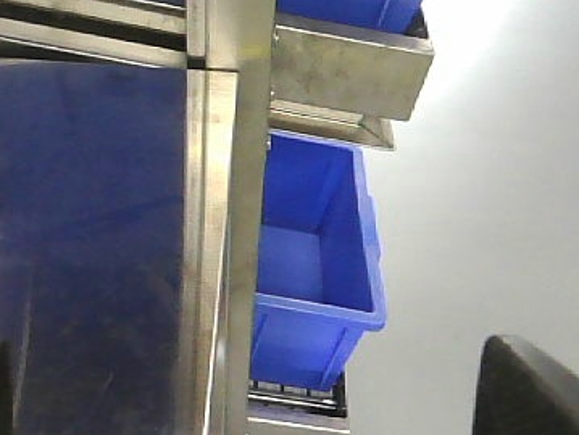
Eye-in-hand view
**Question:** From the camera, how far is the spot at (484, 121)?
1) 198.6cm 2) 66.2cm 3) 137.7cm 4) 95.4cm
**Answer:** 1

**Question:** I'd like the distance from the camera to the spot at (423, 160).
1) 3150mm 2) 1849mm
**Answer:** 2

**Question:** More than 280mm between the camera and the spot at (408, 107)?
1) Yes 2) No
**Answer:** 1

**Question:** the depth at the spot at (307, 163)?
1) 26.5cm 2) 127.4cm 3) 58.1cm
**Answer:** 2

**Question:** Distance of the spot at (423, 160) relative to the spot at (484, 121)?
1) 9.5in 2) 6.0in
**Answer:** 1

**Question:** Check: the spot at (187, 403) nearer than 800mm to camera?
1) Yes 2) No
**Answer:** 1

